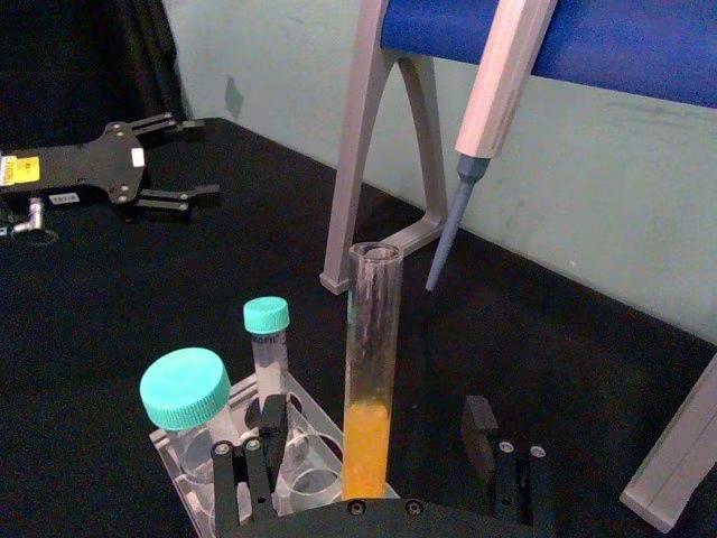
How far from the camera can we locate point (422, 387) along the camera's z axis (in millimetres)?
325

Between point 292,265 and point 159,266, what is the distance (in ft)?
0.455

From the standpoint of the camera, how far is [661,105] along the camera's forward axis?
12.21 inches

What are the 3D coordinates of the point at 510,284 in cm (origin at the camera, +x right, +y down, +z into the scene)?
(14.6, 1.4, 41.5)

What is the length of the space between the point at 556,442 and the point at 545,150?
24.5 centimetres

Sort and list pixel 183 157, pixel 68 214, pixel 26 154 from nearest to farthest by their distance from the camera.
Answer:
pixel 26 154
pixel 68 214
pixel 183 157

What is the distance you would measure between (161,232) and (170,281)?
10.2 cm

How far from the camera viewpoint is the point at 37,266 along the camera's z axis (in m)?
0.462

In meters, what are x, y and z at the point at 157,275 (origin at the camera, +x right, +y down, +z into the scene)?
(-0.199, 0.006, 0.441)

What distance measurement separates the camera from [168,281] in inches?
17.01

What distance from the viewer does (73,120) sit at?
844mm

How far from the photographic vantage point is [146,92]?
2.882 feet

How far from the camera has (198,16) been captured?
740mm

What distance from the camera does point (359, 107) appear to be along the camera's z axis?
0.335 metres

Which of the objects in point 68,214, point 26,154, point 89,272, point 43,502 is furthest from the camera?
point 68,214

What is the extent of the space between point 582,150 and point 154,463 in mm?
397

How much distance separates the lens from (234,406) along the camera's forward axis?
22.7 cm

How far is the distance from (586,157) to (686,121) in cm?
7.2

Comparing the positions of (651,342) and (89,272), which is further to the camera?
(89,272)

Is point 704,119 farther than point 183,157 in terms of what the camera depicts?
No

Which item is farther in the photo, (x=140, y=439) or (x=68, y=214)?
(x=68, y=214)

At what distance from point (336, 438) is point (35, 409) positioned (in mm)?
243

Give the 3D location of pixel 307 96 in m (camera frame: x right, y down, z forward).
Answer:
(-0.067, -0.242, 0.617)
